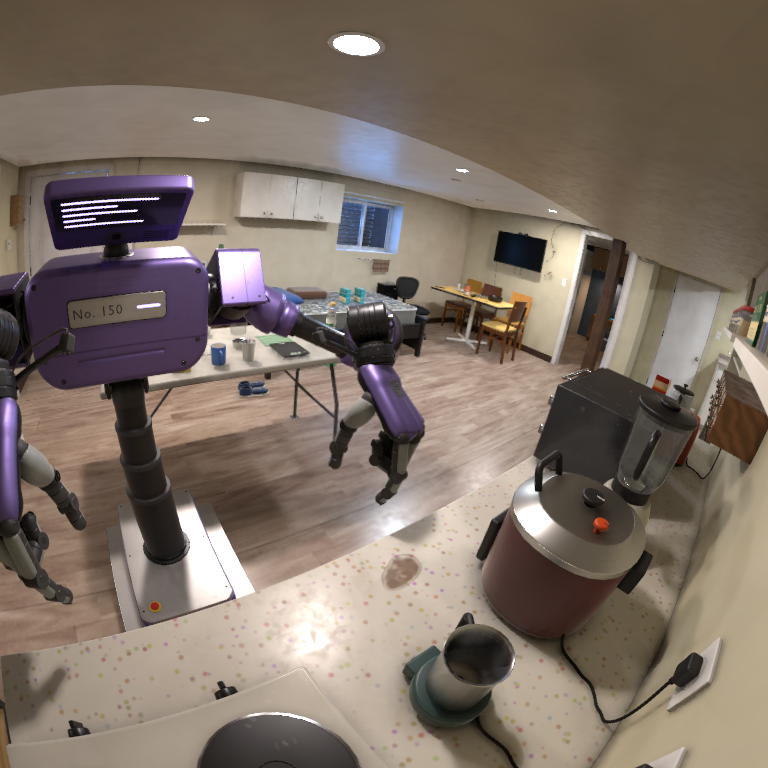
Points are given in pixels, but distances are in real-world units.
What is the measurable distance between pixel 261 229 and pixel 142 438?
11.984 feet

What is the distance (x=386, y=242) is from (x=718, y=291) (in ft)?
16.305

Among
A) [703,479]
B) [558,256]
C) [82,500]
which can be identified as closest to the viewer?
[703,479]

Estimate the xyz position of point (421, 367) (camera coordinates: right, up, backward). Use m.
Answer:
(0.436, 0.192, -4.303)

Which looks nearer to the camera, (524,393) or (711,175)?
(711,175)

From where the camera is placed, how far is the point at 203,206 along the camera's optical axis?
11.189 ft

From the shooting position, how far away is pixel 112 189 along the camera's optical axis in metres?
0.524

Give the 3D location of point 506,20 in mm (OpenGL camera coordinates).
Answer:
(213, 631, -398)

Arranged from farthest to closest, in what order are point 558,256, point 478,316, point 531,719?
point 478,316 > point 558,256 > point 531,719

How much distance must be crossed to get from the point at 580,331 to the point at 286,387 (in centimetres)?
738.4

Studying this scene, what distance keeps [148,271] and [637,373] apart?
586.2 cm

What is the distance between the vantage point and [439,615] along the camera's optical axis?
1.834ft

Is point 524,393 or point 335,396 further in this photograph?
point 524,393

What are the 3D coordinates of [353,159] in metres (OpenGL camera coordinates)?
(-0.295, 2.174, -3.143)

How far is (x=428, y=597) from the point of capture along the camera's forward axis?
1.951ft

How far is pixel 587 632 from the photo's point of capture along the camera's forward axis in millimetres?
516

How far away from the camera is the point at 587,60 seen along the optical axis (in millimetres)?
445

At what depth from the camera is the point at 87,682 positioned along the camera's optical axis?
29.2cm

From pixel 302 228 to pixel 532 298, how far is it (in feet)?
11.552

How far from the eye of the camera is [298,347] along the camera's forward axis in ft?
6.772

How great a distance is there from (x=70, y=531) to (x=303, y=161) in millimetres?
3869

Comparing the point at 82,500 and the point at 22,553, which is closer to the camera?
the point at 22,553

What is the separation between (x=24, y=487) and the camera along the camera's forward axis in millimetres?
1476
